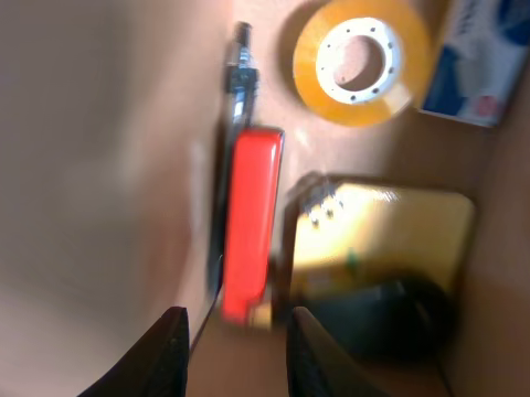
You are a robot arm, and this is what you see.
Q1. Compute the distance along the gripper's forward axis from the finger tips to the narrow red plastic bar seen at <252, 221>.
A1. The narrow red plastic bar seen at <252, 221> lies ahead of the gripper tips, along the gripper axis, by 0.075 m.

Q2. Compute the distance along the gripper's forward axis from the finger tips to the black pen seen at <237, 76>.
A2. The black pen seen at <237, 76> lies ahead of the gripper tips, along the gripper axis, by 0.119 m.

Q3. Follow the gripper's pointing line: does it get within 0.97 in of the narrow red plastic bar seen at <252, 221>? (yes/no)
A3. yes

